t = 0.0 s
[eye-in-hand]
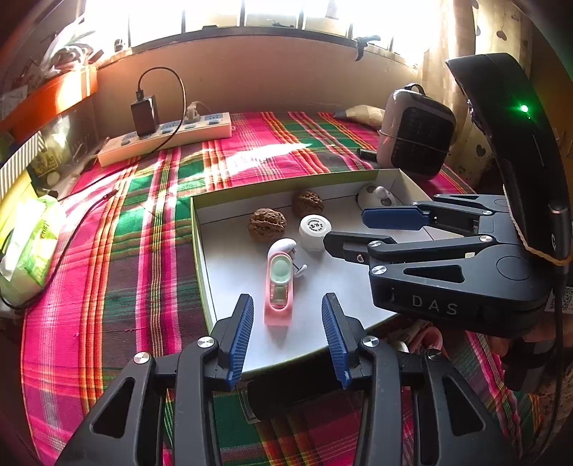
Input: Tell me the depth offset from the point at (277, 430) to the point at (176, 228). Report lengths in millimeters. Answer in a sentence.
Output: The point at (176, 228) is more remote from the camera than the point at (277, 430) by 94 mm.
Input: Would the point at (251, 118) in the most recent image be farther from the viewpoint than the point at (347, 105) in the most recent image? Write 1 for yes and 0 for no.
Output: 0
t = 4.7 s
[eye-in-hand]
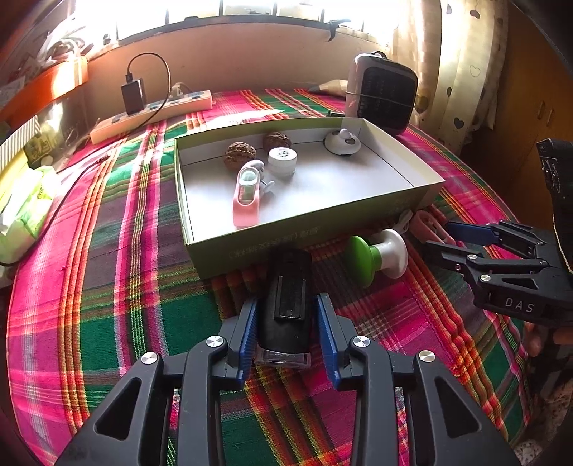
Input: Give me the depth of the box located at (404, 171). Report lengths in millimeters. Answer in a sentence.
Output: The z-distance from the camera to the box located at (404, 171) is 227 mm.
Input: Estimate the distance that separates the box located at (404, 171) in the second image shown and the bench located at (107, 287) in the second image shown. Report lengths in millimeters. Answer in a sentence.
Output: The estimated distance from the bench located at (107, 287) in the second image shown to the box located at (404, 171) in the second image shown is 315 mm.
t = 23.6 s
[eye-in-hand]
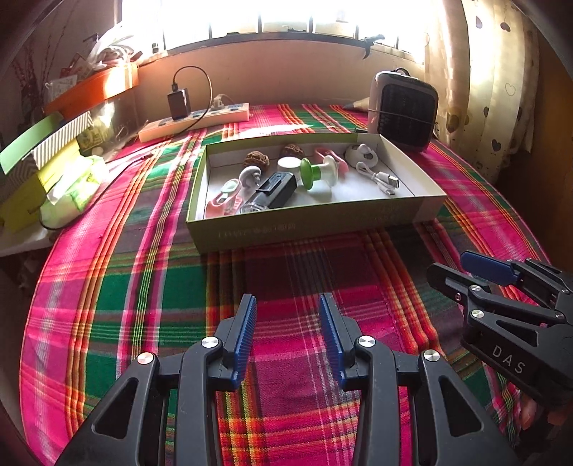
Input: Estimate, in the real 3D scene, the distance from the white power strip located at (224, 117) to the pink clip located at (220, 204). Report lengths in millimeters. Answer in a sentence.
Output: The estimated distance from the pink clip located at (220, 204) to the white power strip located at (224, 117) is 313 mm.
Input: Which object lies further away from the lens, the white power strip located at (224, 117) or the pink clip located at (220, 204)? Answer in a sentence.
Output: In terms of distance to the camera, between the white power strip located at (224, 117) and the pink clip located at (220, 204) the larger belongs to the white power strip.
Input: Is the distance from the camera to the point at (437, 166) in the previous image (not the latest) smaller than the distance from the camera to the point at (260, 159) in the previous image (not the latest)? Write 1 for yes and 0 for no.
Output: 0
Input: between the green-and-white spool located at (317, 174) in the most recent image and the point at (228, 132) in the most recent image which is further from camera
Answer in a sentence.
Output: As for the green-and-white spool located at (317, 174) in the most recent image and the point at (228, 132) in the most recent image, the farther away is the point at (228, 132) in the most recent image.
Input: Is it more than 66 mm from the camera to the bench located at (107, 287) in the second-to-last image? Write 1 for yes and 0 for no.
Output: 1
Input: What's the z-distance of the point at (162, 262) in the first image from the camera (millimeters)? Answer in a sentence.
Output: Seen from the camera, the point at (162, 262) in the first image lies at a depth of 171 mm.
